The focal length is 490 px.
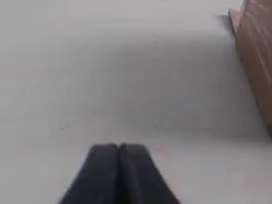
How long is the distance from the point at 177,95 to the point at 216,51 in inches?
3.09

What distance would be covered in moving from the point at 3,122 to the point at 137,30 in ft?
0.571

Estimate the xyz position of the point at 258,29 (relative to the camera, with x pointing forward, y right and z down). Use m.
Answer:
(0.412, 0.104, -0.062)

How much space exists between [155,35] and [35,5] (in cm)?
14.2

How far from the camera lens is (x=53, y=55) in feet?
1.486

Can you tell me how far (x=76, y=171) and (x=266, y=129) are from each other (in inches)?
5.94

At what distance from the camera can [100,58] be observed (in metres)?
0.452

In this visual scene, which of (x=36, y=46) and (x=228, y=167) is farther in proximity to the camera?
(x=36, y=46)

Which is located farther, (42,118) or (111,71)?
(111,71)

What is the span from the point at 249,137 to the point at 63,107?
0.149 meters

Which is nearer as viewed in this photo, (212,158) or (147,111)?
(212,158)

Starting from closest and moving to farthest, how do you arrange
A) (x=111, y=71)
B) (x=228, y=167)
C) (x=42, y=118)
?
(x=228, y=167) < (x=42, y=118) < (x=111, y=71)

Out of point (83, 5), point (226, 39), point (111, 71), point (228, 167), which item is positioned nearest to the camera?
point (228, 167)

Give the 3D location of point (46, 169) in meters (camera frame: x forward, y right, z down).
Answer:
(0.350, -0.063, 0.048)

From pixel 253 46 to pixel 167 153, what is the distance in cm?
12.9

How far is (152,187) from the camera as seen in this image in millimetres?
96

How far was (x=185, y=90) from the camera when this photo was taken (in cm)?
42.0

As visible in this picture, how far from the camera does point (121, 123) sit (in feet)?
1.271

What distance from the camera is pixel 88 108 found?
399 mm

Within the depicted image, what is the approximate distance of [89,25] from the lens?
0.494m

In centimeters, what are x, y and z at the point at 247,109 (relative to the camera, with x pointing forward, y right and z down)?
(40.4, 9.1, 0.6)

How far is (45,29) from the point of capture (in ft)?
1.594

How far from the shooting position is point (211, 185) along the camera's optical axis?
13.61 inches
